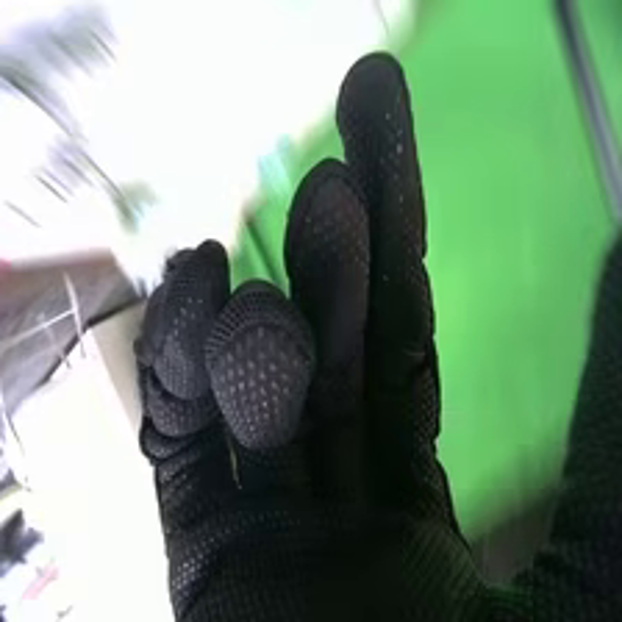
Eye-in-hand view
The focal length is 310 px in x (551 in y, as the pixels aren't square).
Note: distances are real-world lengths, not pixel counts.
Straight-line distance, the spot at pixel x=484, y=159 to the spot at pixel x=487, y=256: 19.9cm.
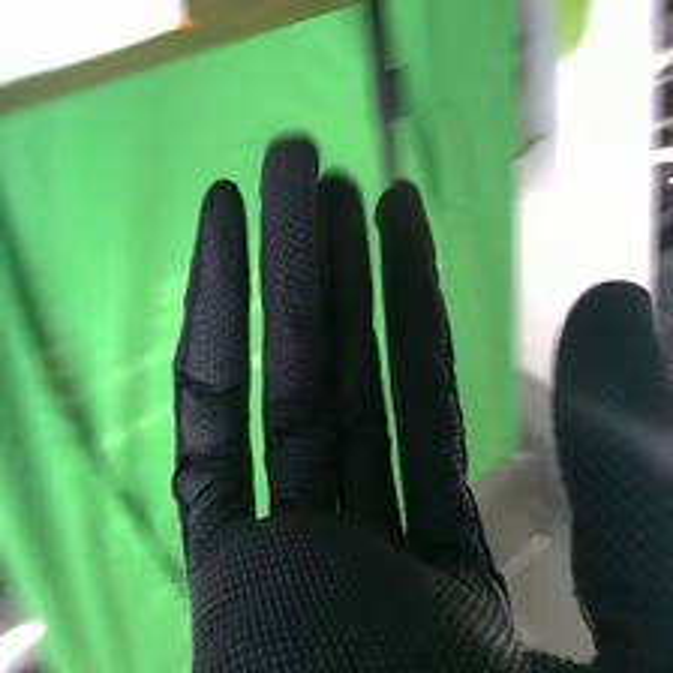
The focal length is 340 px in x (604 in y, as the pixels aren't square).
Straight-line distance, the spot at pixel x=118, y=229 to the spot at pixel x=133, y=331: 18.2cm.
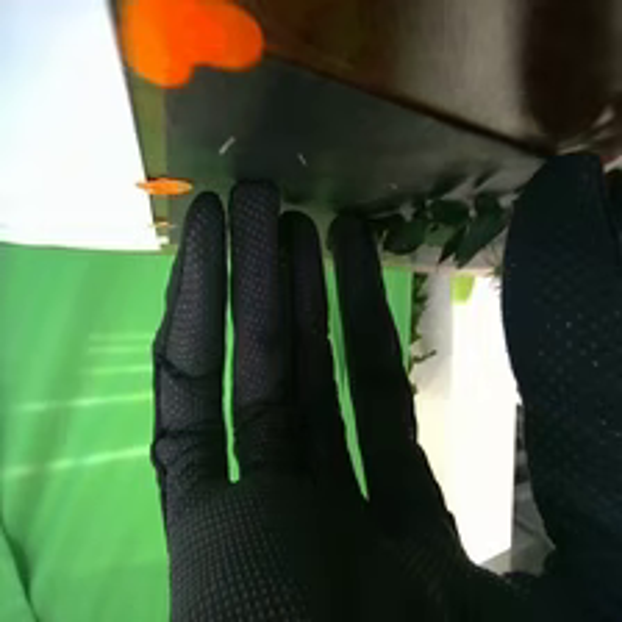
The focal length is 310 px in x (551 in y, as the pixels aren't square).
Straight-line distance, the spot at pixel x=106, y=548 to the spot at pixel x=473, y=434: 237.0cm.
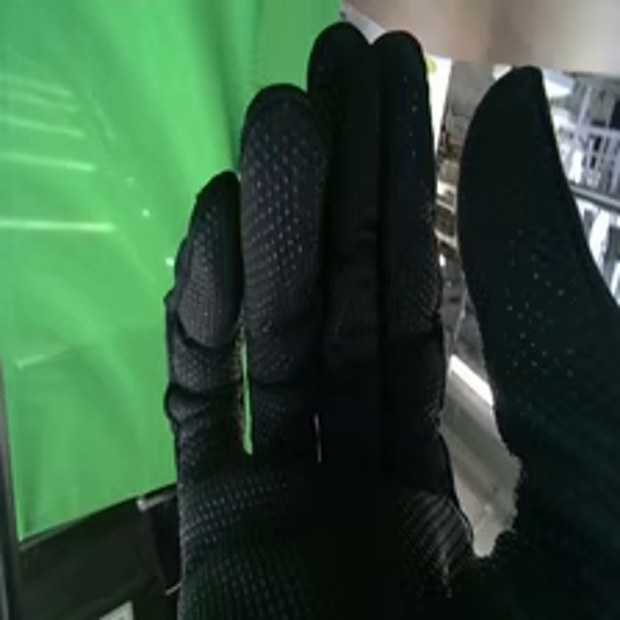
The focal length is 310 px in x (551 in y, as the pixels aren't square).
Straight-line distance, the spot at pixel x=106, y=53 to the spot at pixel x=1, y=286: 42.6cm.
